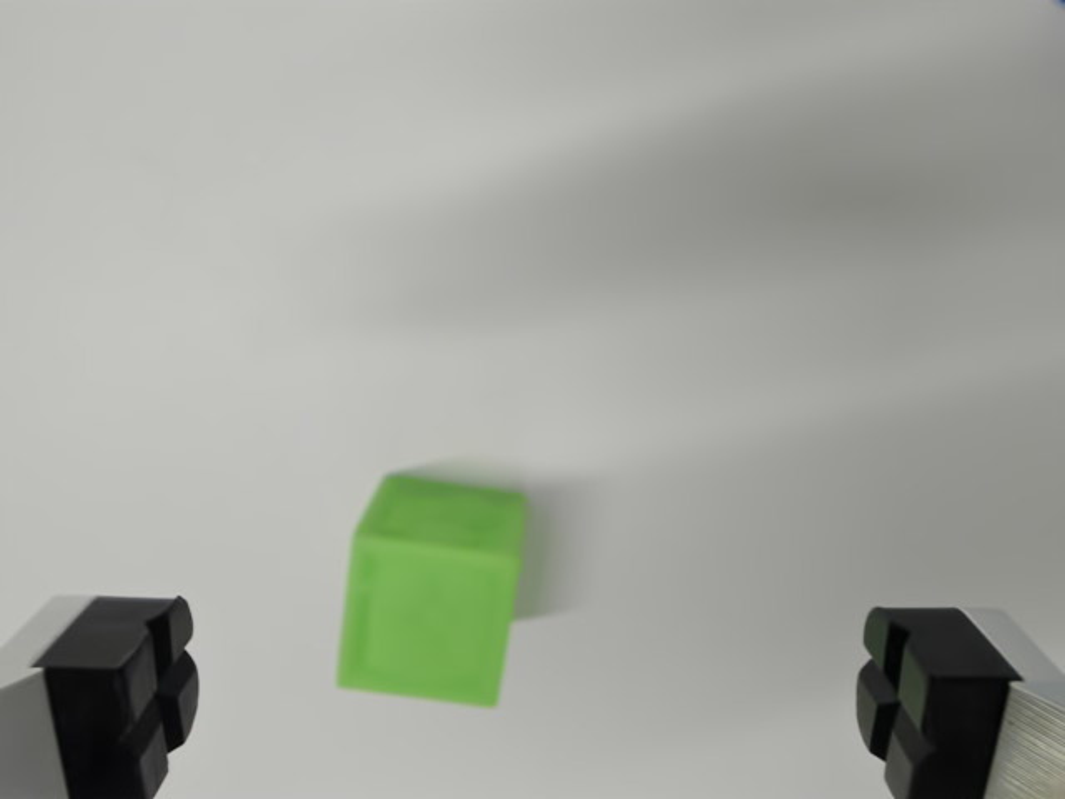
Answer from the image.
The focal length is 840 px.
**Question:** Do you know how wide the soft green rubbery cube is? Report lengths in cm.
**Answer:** 4.8 cm

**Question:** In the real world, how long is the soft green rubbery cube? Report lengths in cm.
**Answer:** 7.2 cm

